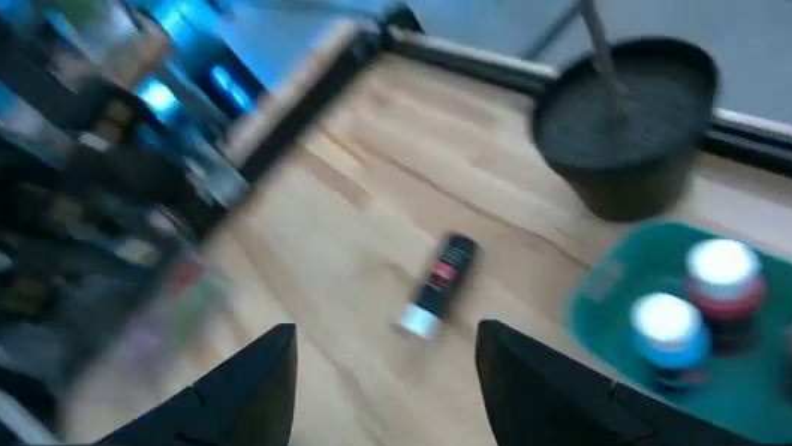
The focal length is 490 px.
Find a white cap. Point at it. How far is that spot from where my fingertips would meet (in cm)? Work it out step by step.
Where the fingertips would meet: pixel (398, 349), depth ~ 10.9 cm
White cap: pixel (723, 267), depth ~ 25.0 cm
Ahead = object depth - fingertip depth = 25.0 - 10.9 = 14.1 cm
Right of the fingertips ~ 18.3 cm
Down from the fingertips ~ -1.8 cm
Distance = sqrt(ahead**2 + right**2 + down**2) = sqrt(14.1**2 + 18.3**2 + (-1.8)**2) = 23.2 cm
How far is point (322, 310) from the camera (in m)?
0.534
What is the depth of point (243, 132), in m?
0.820
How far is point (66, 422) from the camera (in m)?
0.701
